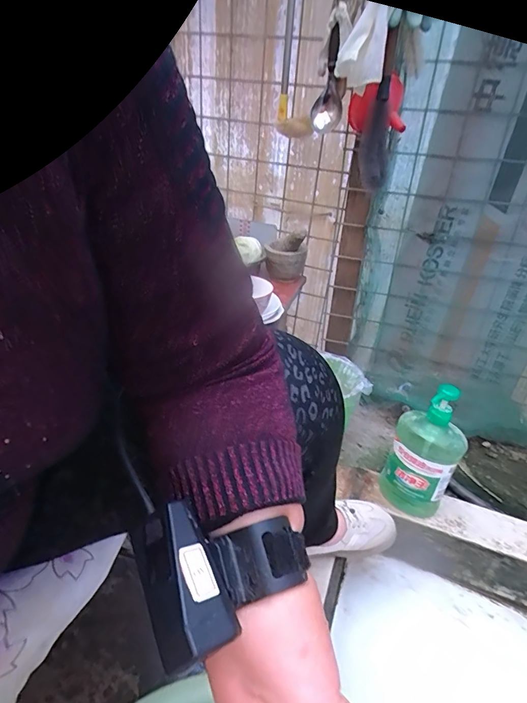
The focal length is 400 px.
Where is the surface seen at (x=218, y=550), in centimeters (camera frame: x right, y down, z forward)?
(-2.4, 10.4, 21.1)

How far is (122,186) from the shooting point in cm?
17.6

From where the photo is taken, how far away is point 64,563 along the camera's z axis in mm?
396

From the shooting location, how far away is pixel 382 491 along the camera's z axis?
0.80 metres

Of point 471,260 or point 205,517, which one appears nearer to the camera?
point 205,517

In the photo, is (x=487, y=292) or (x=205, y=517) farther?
(x=487, y=292)

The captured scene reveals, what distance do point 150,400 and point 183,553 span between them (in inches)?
3.64

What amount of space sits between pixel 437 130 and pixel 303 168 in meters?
0.31

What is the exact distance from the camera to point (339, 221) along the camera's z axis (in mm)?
1028

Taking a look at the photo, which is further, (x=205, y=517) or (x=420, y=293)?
(x=420, y=293)

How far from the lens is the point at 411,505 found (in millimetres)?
769

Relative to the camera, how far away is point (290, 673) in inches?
7.56

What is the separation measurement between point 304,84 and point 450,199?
41.2 cm

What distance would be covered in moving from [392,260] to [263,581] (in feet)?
3.12

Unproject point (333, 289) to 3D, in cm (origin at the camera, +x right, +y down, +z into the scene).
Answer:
(19.5, -17.1, 111.6)

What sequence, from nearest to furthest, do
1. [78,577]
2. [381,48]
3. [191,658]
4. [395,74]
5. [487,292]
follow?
[191,658] → [78,577] → [381,48] → [395,74] → [487,292]

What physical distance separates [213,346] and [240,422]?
49 mm

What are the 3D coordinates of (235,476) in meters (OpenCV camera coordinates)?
(-0.016, 0.071, 0.230)

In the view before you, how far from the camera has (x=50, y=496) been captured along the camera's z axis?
12.35 inches

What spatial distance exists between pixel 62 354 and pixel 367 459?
94.4cm

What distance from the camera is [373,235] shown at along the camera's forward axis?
1001 millimetres

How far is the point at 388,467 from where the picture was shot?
754 mm

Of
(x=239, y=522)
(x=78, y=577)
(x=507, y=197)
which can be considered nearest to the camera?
(x=239, y=522)
